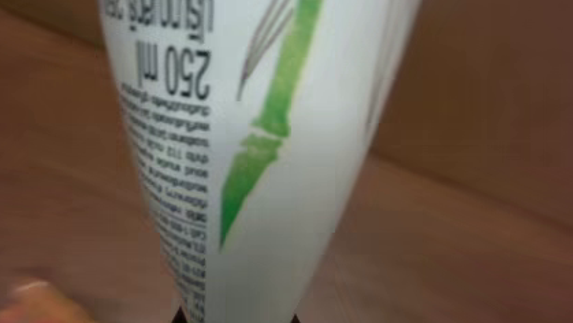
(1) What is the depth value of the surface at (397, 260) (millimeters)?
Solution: 465
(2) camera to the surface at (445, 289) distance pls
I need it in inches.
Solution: 18.1
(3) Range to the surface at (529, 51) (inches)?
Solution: 14.7
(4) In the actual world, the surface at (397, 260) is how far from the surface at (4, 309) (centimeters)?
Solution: 37.2
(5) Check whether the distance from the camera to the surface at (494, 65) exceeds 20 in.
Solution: no
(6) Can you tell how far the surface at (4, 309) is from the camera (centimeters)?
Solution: 36.8
